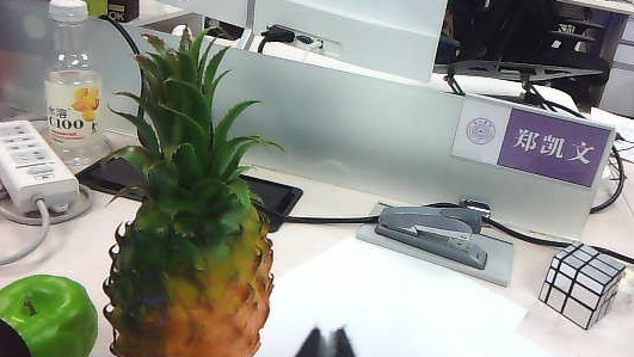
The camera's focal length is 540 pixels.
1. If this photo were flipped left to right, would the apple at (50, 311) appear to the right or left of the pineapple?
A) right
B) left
A
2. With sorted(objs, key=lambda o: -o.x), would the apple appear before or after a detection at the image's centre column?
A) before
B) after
B
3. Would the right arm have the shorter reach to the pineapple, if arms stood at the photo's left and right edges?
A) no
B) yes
A
